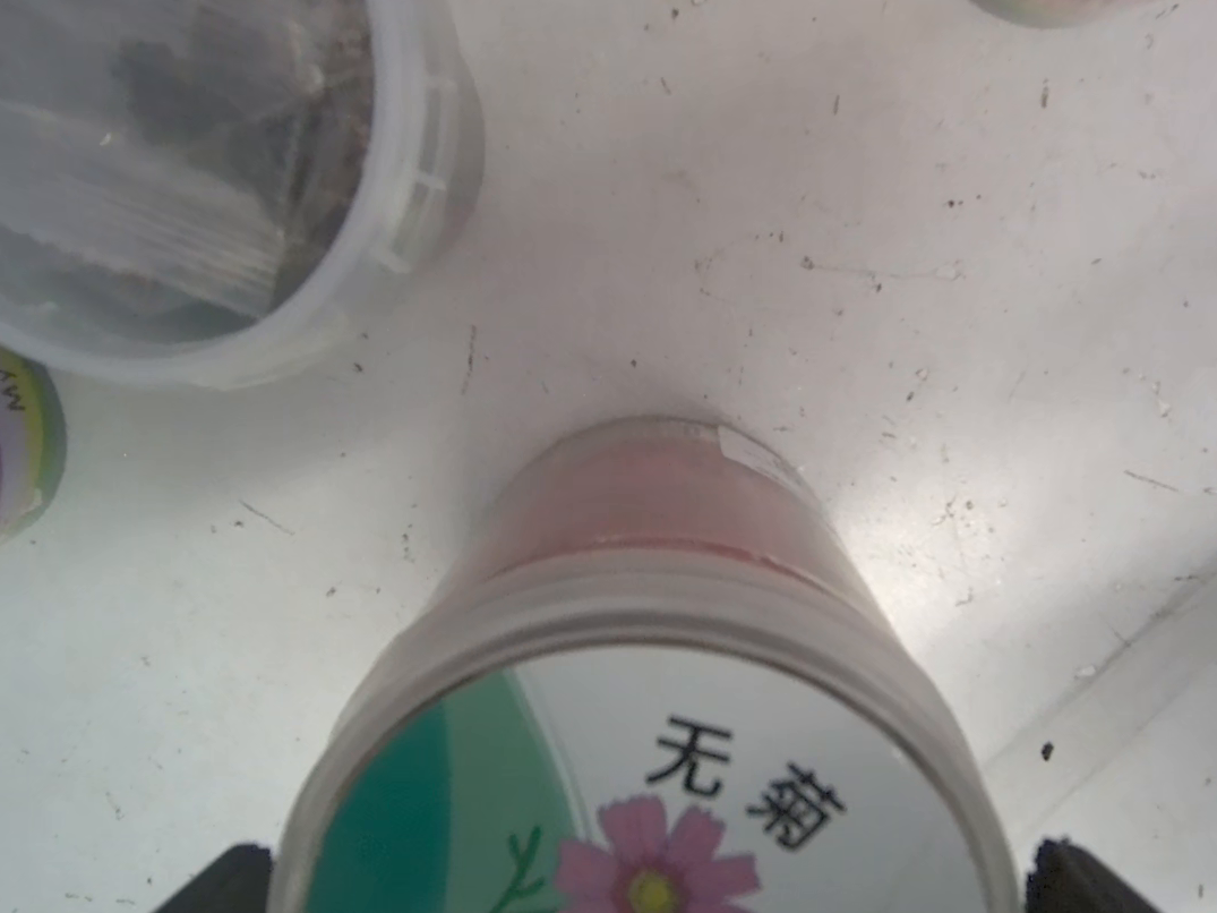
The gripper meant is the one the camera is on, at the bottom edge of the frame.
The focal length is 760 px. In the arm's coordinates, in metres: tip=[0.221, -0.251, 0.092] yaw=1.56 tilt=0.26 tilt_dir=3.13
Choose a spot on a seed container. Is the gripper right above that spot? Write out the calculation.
Seed container: pixel (652, 846)
Spot straight below the gripper: (664, 889)
Gap right in the picture: about -0.001 m
Gap up in the picture: about 0.015 m
Picture right, in the arm's axes = (cos(yaw), sin(yaw)) = (cos(1.56), sin(1.56)) = (0.011, 1.000)
Picture up, in the arm's axes = (-sin(yaw), cos(yaw)) = (-1.000, 0.011)
Move = gap right * picture right + gap up * picture up = -0.001 * (0.011, 1.000) + 0.015 * (-1.000, 0.011) = (-0.015, -0.001) m
New position = tip + move = (0.221, -0.251) + (-0.015, -0.001) = (0.206, -0.252) m
Length of the move = sqrt((-0.015)^2 + (-0.001)^2) = 0.015 m
Lined up (within 0.02 m)? 0.015 < 0.02, so yes
